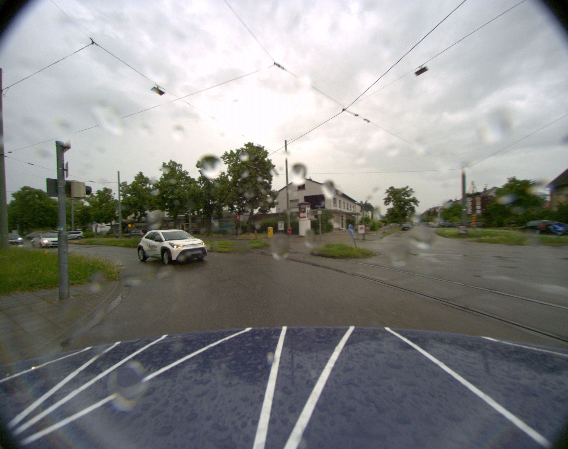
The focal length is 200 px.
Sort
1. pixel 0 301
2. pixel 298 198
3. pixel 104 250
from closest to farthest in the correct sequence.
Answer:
1. pixel 0 301
2. pixel 104 250
3. pixel 298 198

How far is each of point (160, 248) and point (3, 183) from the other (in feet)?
42.4

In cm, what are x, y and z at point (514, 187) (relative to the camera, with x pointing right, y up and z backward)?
(4038, 692, -3513)

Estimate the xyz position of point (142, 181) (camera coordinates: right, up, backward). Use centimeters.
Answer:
(-2874, 909, -4013)

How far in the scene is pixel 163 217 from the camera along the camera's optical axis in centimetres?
4421

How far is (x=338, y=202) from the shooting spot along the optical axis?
114 ft

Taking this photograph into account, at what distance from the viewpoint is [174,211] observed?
110 ft

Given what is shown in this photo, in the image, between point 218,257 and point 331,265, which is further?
point 218,257

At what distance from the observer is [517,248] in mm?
12145

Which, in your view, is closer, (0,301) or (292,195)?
(0,301)

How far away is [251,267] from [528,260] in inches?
425

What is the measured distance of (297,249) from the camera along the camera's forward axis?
42.8ft

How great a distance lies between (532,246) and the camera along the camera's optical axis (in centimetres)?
1187

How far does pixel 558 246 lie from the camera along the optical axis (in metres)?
11.5

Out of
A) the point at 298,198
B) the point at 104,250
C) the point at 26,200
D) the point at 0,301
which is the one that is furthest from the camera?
the point at 26,200

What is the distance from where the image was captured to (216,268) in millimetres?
8121

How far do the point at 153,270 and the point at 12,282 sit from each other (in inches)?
139

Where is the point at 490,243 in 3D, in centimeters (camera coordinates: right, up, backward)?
(1389, -111, -1350)

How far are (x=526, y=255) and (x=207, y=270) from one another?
13832 mm

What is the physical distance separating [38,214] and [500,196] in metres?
102

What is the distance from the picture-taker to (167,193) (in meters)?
32.0

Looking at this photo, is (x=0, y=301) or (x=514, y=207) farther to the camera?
(x=514, y=207)

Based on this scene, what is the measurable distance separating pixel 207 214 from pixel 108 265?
24641mm
